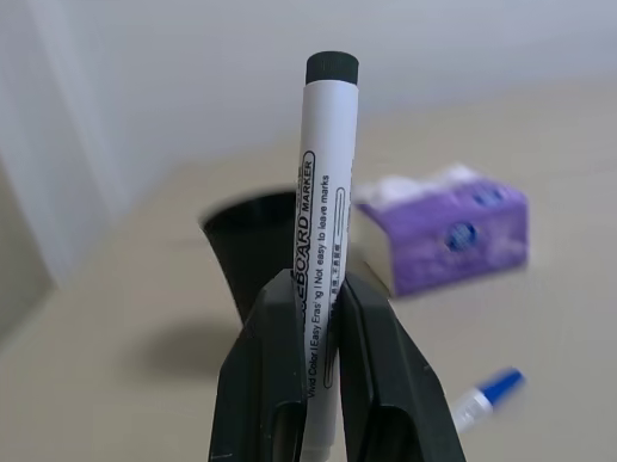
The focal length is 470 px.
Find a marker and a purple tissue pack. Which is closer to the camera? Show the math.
Marker: pixel (331, 93), depth ≈ 10.6 cm
Purple tissue pack: pixel (458, 228), depth ≈ 36.6 cm
Compare the depths: 10.6 < 36.6
Closer: marker
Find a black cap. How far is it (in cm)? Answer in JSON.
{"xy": [331, 65], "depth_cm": 10.6}
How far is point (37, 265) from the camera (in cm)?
111.8
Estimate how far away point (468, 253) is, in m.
0.376
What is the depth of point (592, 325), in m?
0.300
